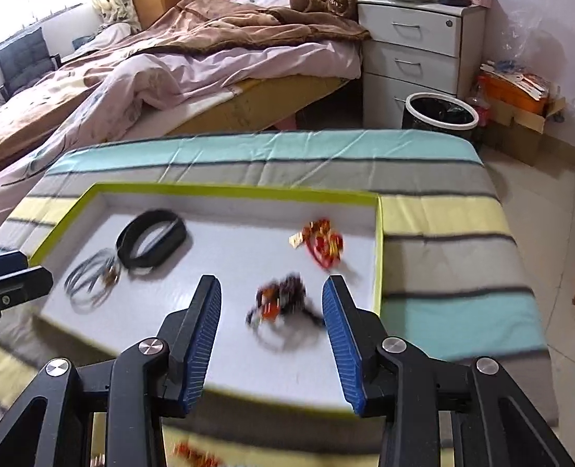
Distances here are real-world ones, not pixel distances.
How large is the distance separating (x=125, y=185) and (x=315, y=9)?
1170mm

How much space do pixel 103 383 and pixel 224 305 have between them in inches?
5.83

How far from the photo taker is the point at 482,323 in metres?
0.176

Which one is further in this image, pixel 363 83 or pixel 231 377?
pixel 363 83

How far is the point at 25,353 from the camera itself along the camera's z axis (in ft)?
0.614

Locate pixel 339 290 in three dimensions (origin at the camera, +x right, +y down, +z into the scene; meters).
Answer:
(0.018, 0.020, 0.110)

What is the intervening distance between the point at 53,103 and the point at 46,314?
1.112 metres

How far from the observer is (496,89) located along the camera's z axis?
93.7 cm

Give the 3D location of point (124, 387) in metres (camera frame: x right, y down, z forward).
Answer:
(-0.037, 0.037, 0.061)

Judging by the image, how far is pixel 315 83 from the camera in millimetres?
992

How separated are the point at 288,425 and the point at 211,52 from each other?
3.190ft

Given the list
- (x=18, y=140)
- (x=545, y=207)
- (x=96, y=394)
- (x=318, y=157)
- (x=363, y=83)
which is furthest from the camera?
(x=363, y=83)

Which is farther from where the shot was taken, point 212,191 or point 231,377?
point 212,191

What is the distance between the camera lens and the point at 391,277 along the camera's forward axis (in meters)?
0.214

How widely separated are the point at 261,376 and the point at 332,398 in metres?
0.044

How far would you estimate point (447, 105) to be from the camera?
0.917 metres

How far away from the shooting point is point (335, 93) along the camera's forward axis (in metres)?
1.223

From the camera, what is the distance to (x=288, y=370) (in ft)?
0.582

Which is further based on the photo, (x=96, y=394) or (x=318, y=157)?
(x=318, y=157)

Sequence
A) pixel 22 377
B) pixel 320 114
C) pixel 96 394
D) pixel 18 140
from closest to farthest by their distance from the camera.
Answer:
pixel 96 394 < pixel 22 377 < pixel 18 140 < pixel 320 114

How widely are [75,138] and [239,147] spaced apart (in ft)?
1.520

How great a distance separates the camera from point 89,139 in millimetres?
589

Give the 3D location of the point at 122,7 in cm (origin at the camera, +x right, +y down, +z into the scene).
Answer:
(-136.7, -187.2, 192.0)
